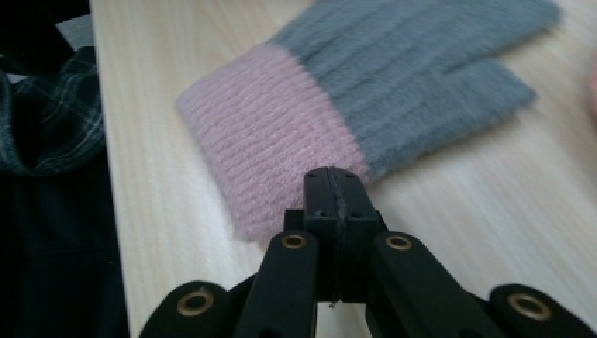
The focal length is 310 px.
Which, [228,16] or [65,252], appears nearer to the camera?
[228,16]

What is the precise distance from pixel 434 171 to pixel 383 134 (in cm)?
2.3

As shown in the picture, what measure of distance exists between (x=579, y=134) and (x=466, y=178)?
0.136 ft

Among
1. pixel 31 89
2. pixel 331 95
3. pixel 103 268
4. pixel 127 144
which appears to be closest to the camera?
pixel 331 95

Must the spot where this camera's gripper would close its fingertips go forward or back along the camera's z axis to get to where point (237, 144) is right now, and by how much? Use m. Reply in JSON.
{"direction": "forward", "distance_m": 0.019}

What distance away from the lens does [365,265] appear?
0.07m

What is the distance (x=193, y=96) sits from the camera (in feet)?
0.49

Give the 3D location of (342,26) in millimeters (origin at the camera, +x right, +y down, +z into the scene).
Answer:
(21, -67, 144)

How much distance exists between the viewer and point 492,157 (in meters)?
0.11

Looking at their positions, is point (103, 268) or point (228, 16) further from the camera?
point (103, 268)

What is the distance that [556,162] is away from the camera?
107mm

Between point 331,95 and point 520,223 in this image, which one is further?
point 331,95

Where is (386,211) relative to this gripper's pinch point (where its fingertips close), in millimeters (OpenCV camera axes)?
(24, 10, 2)

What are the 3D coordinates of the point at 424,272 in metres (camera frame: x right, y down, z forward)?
(0.024, 0.020, 0.058)

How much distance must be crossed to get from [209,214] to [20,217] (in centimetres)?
20.6

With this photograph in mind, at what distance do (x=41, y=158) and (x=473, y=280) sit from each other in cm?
30.8

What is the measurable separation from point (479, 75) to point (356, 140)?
0.184 feet

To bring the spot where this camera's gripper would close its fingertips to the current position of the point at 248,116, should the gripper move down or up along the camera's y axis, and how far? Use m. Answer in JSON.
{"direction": "up", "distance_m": 0.030}

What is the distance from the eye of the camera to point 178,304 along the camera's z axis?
0.05 metres

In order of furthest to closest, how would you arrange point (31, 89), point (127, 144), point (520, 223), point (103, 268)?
point (31, 89) > point (103, 268) > point (127, 144) > point (520, 223)

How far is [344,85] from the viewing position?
0.435 feet

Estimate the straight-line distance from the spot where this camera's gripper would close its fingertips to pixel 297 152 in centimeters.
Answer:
1.9

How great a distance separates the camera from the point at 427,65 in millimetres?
128

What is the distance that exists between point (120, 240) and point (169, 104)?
0.235 ft

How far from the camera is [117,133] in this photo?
164 millimetres

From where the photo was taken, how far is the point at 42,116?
10.17 inches

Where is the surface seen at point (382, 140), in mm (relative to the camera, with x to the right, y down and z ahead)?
(32, -11, 118)
